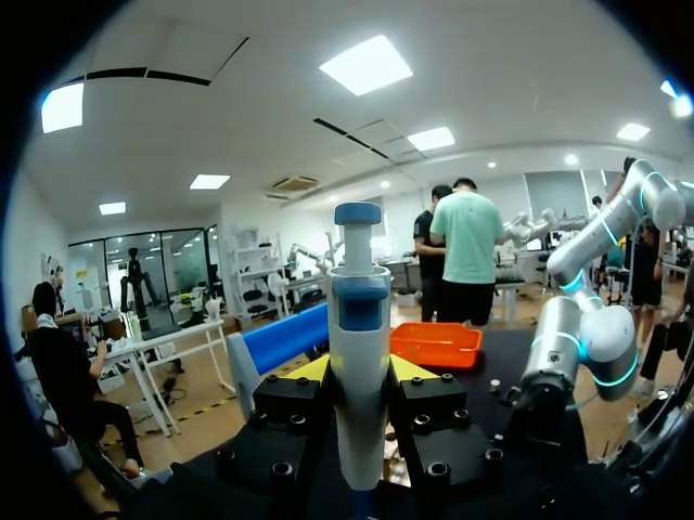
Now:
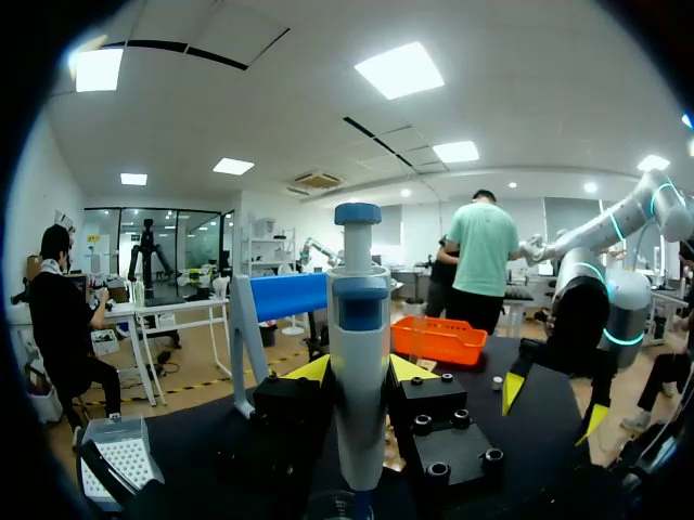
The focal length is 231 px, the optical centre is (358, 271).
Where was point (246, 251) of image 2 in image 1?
[234, 264]
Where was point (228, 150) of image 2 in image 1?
[202, 166]
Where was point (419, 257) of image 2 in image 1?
[406, 246]
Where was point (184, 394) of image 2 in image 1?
[196, 420]
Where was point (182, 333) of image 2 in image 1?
[184, 359]
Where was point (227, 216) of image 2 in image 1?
[210, 230]
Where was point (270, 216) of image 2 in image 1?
[253, 225]
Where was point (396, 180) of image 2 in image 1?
[374, 173]
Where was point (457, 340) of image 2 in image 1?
[452, 346]
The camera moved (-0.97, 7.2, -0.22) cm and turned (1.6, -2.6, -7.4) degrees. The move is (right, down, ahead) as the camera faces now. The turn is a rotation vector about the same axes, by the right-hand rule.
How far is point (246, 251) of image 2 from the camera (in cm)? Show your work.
Same point in image 1: (234, 264)
Lens distortion: too large to triangulate
Depth by eye ~ 439.6 cm
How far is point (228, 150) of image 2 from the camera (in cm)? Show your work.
Same point in image 1: (202, 166)
Lens distortion: too large to triangulate
Depth by eye ~ 260.1 cm
